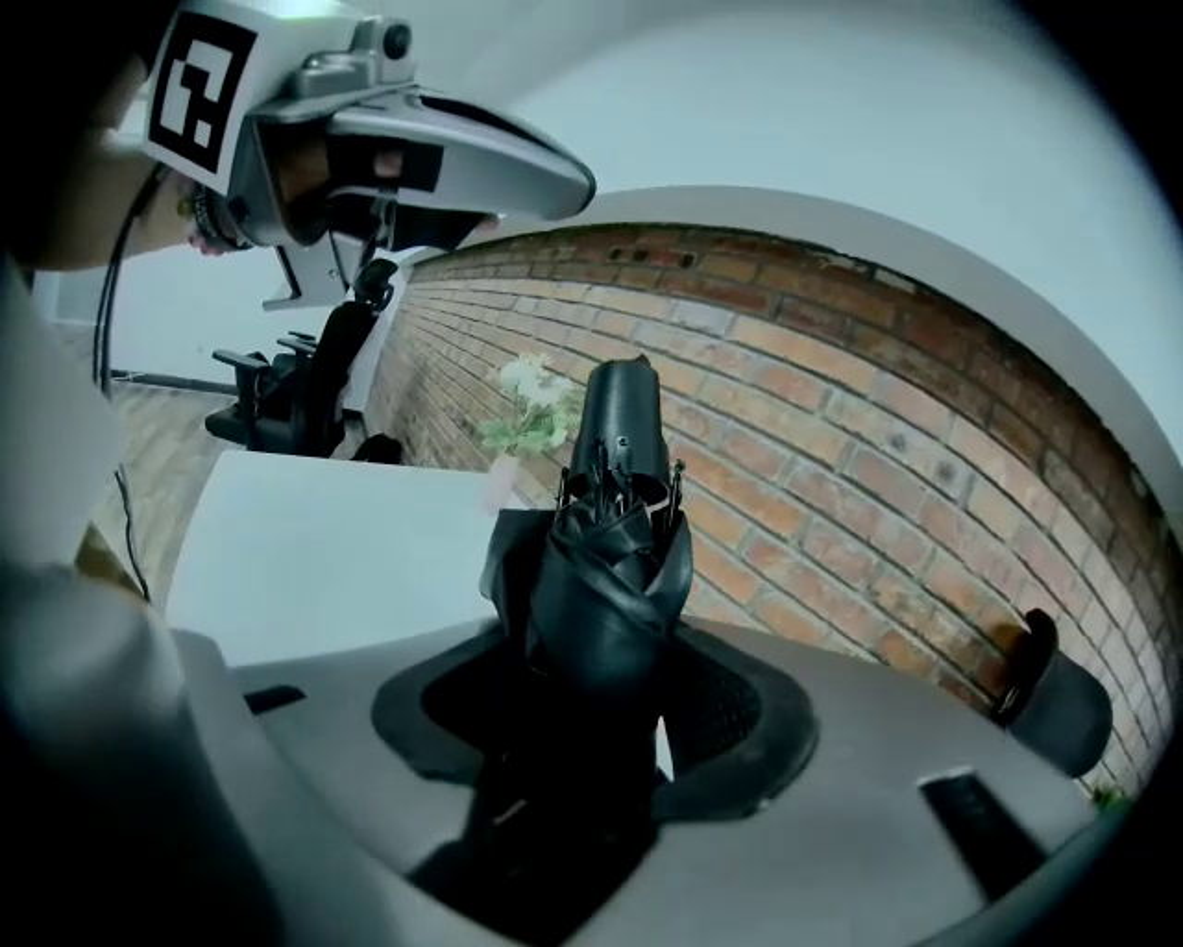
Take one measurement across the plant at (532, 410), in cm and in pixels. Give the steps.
Real span ≈ 17.4 cm
Endpoints: (516, 455), (548, 371)
Apparent span = √((548 − 516)² + (455 − 371)²) = 90 px
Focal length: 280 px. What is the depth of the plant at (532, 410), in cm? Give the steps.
Distance = focal length × real span ÷ apparent span = 280 × 17.4 ÷ 90 = 54.1 cm
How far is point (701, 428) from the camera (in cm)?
43.7
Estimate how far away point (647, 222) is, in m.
0.482
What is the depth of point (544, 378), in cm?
50.6
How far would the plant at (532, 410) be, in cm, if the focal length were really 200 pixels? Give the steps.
Distance = focal length × real span ÷ apparent span = 200 × 17.4 ÷ 90 = 38.7 cm
